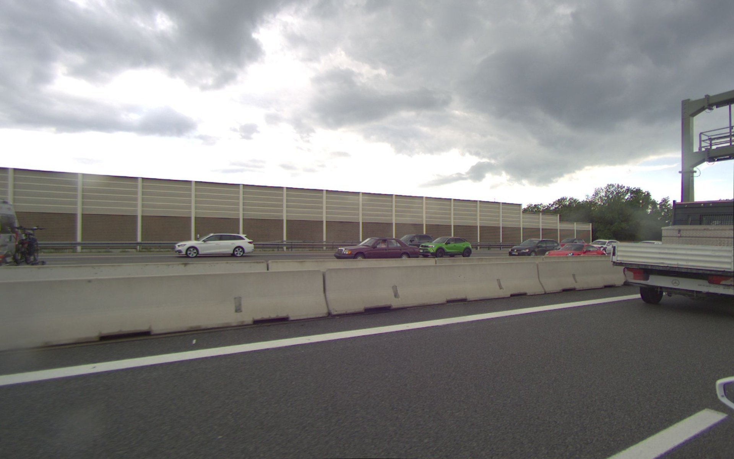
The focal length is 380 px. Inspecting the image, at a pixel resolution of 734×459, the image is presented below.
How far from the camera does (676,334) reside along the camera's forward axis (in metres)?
5.68

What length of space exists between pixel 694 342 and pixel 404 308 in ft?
14.6

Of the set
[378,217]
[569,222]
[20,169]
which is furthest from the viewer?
[569,222]

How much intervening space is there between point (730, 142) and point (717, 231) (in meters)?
15.7

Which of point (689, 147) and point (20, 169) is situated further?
point (20, 169)

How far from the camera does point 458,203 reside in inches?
1798

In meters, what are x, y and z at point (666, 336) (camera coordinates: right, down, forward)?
(4.45, 1.50, 5.66)

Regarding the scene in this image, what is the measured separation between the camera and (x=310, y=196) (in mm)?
37548

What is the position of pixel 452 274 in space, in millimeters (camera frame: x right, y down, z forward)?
(1831, 893, 8350)

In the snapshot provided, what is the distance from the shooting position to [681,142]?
19.3 m

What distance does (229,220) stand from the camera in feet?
112

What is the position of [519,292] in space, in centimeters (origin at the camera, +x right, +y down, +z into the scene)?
(371, 143, 930)

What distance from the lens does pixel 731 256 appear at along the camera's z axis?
21.1 ft

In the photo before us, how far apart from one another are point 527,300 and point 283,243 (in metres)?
30.5

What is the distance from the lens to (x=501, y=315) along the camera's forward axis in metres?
6.91

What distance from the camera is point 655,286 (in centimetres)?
617

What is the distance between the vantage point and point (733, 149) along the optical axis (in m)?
17.7

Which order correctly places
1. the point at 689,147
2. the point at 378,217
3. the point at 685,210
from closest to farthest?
1. the point at 685,210
2. the point at 689,147
3. the point at 378,217

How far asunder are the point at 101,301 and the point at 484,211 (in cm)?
4622

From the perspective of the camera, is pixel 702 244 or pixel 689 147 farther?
pixel 689 147

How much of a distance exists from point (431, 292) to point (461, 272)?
103 centimetres

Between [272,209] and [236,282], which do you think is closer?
[236,282]

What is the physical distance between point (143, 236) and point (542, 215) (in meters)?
48.6
